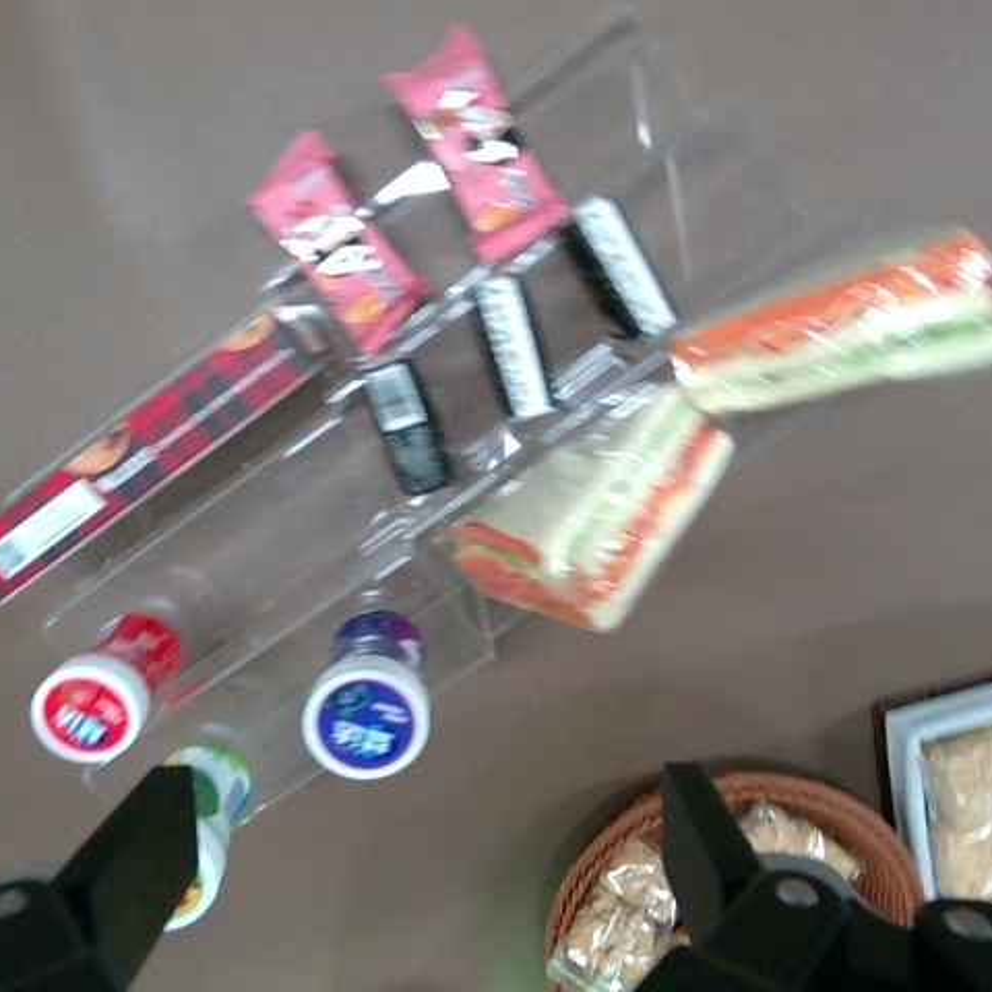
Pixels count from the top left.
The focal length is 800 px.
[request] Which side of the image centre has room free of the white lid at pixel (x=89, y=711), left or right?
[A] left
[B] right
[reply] [B] right
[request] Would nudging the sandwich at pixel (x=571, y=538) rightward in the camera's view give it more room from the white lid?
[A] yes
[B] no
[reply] [A] yes
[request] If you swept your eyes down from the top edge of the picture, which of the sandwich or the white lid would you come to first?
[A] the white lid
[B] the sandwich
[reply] [B] the sandwich
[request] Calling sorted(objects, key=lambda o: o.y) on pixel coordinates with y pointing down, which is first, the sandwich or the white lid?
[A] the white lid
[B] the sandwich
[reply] [B] the sandwich
